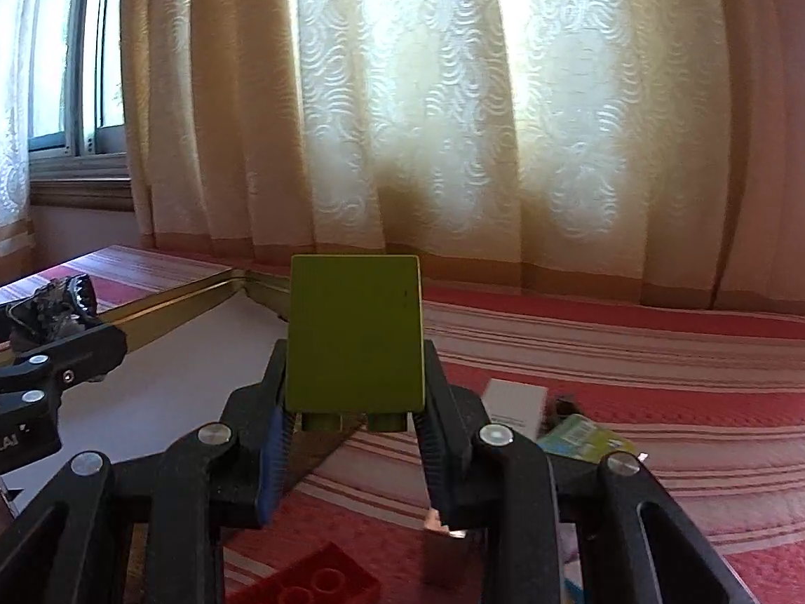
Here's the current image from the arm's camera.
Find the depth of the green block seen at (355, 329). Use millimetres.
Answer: 96 millimetres.
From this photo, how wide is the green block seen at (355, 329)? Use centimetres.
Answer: 3.0 centimetres.
